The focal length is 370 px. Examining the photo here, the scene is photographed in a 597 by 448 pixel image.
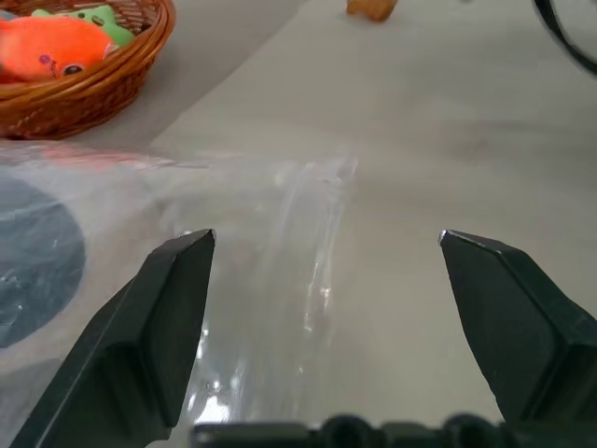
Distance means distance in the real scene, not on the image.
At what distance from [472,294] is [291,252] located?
0.122 meters

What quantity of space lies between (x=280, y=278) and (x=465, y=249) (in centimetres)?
11.4

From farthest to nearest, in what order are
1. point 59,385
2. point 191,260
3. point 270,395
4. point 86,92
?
point 86,92, point 270,395, point 191,260, point 59,385

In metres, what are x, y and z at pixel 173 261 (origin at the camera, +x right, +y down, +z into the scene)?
(-0.025, 0.007, 0.074)

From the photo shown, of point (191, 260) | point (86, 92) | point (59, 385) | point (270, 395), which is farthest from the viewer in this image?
point (86, 92)

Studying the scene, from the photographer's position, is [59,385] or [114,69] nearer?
[59,385]

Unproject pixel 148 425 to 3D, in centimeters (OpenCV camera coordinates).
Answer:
(-2.7, 3.7, 6.6)

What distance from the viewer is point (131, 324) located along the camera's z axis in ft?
0.202

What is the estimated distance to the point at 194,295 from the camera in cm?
8.4

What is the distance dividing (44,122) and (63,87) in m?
0.039

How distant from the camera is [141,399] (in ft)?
0.210

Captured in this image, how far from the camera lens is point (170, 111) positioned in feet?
0.944

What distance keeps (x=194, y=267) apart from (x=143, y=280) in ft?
0.053

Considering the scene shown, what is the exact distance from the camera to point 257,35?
1.220 feet

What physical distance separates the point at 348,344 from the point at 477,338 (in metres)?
0.091

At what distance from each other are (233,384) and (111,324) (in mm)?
112

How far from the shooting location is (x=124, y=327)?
0.061 metres

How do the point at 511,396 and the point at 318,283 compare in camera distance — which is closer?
the point at 511,396

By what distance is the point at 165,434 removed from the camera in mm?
72

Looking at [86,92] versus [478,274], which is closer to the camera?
[478,274]

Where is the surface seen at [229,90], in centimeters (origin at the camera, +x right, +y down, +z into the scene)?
(-5.7, -11.4, 30.7)

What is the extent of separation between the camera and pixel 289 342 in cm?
17.3

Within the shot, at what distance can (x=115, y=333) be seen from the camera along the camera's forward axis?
0.061 m
